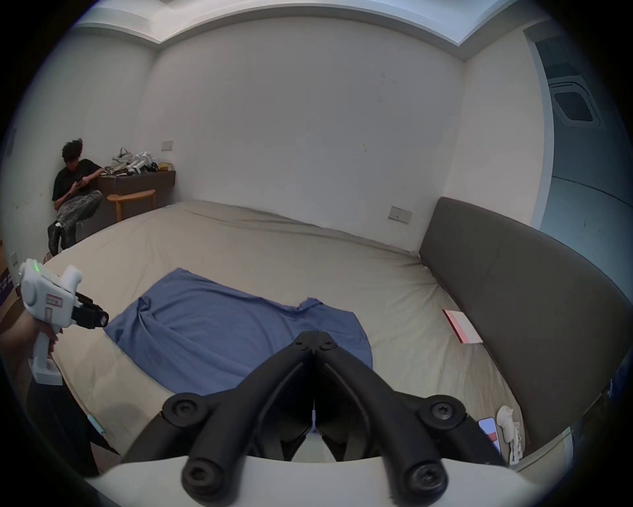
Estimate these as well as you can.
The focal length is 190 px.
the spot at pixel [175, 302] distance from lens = 0.433 meters.
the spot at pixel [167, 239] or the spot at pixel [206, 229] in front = The spot at pixel [167, 239].
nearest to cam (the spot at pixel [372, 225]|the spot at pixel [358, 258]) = The spot at pixel [358, 258].
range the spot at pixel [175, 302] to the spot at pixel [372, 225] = 1.280 meters.
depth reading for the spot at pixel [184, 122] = 1.131 meters.
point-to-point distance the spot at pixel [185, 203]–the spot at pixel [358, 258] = 1.381 meters.
